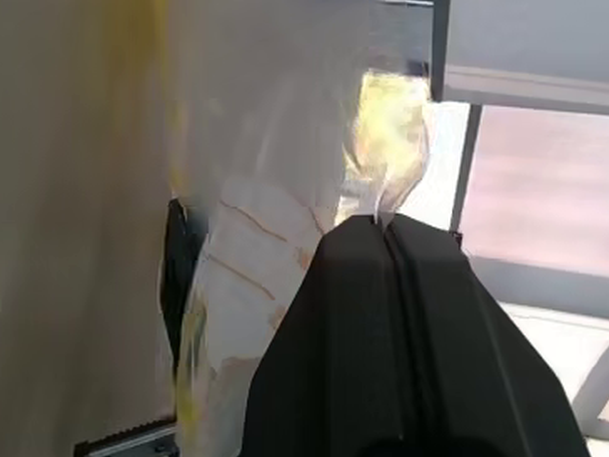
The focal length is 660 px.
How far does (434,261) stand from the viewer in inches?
3.03

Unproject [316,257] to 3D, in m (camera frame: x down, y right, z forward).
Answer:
(0.004, 0.001, 0.085)

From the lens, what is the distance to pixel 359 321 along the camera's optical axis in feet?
0.227

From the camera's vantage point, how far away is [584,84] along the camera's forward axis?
112.5 cm

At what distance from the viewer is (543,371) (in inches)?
2.66

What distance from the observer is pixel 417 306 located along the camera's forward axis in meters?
0.070

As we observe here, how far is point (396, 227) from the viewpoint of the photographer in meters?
0.087

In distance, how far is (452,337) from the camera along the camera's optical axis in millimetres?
66

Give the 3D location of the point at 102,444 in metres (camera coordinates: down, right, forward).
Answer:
(0.072, -0.067, 0.225)

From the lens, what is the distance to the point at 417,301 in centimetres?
7.1

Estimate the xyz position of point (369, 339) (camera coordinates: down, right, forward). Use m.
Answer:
(0.011, 0.007, 0.067)

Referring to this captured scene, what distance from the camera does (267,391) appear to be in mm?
67
